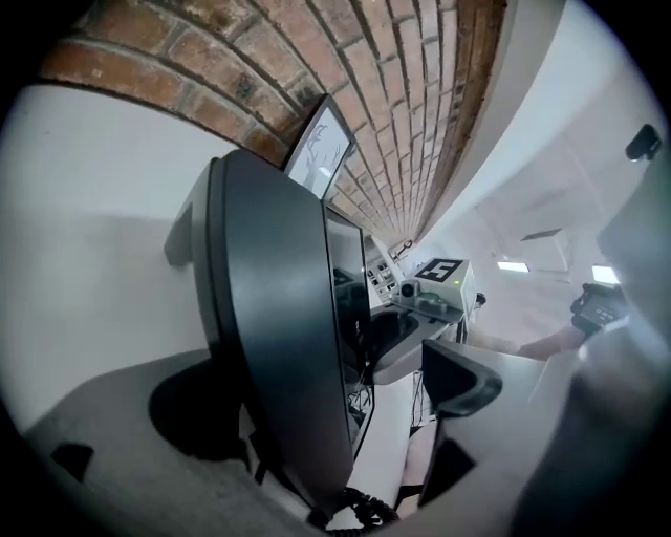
**Question:** What's the z-distance of the surface at (x=373, y=223) from the camera? In inches, please.
**Answer:** 41.3 inches

**Question:** Find out if the surface at (x=377, y=169) is farther than 40 inches from the camera
**Answer:** no

**Question:** Check whether the distance from the camera to the surface at (x=409, y=320) is below 10 inches.
**Answer:** yes

**Question:** What distance separates the surface at (x=351, y=177) from the camera? In inches, please.
**Answer:** 19.1 inches

**Question:** In this image, which is closer: the surface at (x=370, y=173) or the surface at (x=431, y=276)?
**Answer:** the surface at (x=431, y=276)

**Question:** Along the viewing direction, how far away is the surface at (x=376, y=236)? In inches, please.
**Answer:** 56.7 inches

